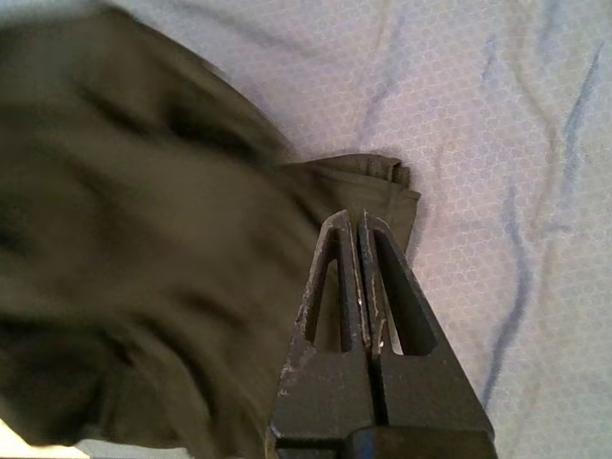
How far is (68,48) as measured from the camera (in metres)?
0.28

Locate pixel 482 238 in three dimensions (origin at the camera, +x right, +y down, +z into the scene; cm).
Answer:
(11.3, 0.6, 25.8)

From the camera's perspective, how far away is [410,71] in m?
0.27

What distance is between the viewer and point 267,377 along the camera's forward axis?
0.849 ft

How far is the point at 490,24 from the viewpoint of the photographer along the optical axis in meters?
0.25

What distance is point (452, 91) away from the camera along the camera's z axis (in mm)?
260

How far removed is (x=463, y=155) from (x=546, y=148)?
0.163 ft

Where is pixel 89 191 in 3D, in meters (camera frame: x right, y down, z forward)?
(-0.138, -0.024, 0.263)

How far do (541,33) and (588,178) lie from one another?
0.10 meters

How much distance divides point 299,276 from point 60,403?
0.18m

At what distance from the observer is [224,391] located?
0.26m

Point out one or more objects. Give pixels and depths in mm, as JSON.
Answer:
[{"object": "garment", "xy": [354, 182], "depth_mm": 260}]

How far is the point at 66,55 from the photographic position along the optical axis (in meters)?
0.27

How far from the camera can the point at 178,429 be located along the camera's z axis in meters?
0.27

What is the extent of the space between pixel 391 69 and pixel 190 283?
0.628ft
